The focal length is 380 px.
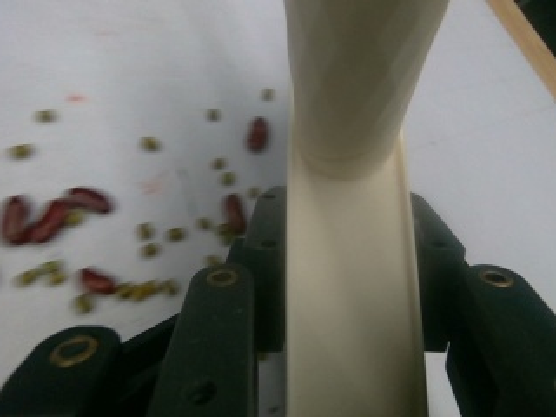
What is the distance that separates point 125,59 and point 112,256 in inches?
3.24

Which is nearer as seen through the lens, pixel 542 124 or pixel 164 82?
pixel 164 82

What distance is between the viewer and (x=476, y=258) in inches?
7.16

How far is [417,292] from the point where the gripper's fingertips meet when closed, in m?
0.04

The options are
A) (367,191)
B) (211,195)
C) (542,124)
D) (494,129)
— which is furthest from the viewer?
(542,124)

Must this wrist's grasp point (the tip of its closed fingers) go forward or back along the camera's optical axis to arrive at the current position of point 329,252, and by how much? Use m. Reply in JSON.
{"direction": "back", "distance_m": 0.031}

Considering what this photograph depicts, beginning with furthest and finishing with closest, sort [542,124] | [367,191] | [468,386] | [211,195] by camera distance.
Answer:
[542,124]
[211,195]
[367,191]
[468,386]

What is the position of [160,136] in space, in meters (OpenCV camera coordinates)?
(-0.045, -0.028, 0.149)

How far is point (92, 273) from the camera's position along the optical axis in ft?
0.40

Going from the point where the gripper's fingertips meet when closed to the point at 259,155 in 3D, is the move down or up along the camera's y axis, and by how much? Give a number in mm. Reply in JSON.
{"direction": "up", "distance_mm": 29}

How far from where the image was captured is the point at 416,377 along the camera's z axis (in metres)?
0.07

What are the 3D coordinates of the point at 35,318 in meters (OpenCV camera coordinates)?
(-0.069, 0.032, 0.113)

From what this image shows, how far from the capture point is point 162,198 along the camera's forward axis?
139mm

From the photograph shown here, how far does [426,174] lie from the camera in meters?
0.19

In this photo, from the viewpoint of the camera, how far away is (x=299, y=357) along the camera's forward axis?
0.07 metres

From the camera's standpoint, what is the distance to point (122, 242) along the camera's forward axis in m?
0.13

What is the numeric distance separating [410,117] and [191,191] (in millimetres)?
131

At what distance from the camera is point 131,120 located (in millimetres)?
148

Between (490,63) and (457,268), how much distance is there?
0.25 meters

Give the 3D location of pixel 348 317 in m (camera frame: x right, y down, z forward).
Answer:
(0.014, 0.021, 0.073)

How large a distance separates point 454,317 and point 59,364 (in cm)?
6.8

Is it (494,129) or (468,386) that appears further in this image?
(494,129)

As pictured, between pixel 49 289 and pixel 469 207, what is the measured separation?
0.619 feet

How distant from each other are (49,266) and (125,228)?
0.02 m

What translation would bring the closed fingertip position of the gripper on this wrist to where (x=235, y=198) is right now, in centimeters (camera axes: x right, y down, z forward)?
(-3.4, -1.0, 3.7)

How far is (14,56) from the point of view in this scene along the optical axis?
0.467 feet

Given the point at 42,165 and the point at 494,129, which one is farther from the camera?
the point at 494,129
